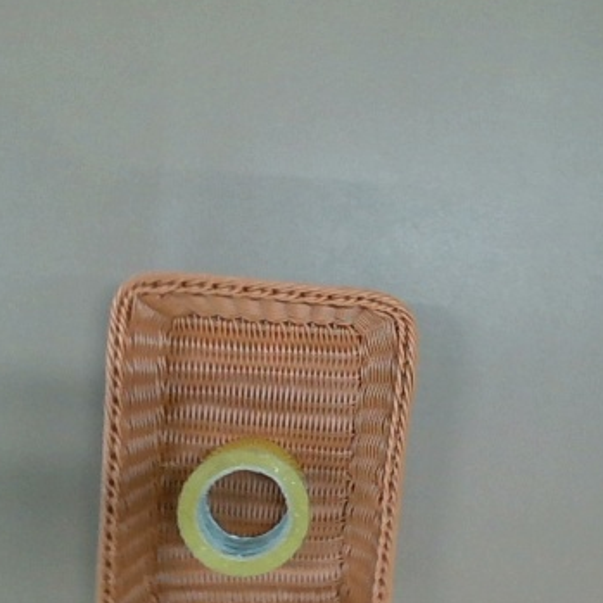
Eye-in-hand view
(1) which one's actually smaller, the basket at (x=218, y=358) or the tape?
Solution: tape
(2) vertically in the picture, does the tape go down or up to reach the basket at (x=218, y=358)?
Solution: up
